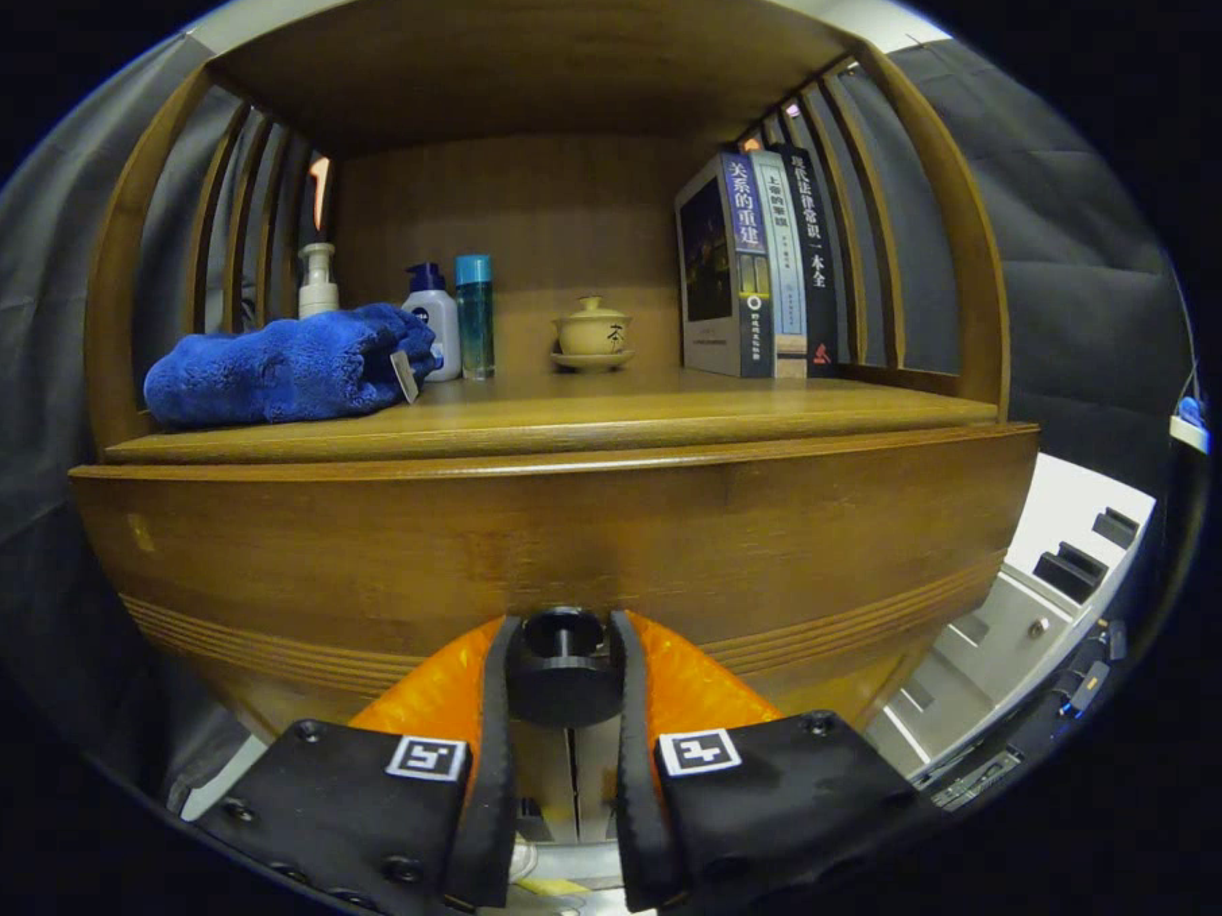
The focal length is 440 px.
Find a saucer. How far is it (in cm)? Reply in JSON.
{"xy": [586, 360], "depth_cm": 42.8}
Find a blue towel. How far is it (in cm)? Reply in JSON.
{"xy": [298, 371], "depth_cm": 18.8}
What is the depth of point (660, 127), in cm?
40.5
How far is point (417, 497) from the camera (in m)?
0.140
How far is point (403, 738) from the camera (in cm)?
6.8
